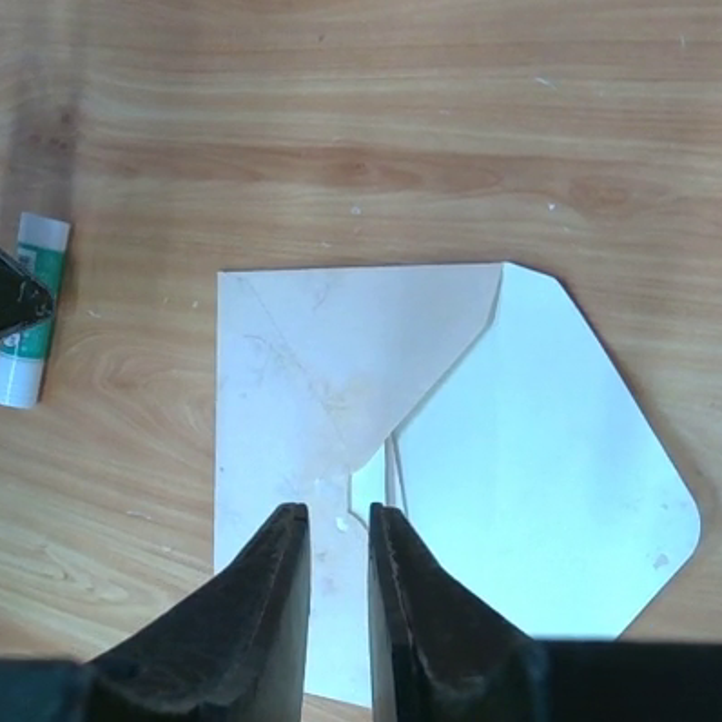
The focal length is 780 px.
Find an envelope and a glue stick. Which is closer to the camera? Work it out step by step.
Envelope: pixel (421, 390), depth ≈ 27.1 cm
Glue stick: pixel (42, 234), depth ≈ 32.3 cm
Depths: 27.1 < 32.3
Answer: envelope
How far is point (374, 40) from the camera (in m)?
0.27
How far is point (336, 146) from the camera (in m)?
0.28
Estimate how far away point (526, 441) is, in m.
0.26
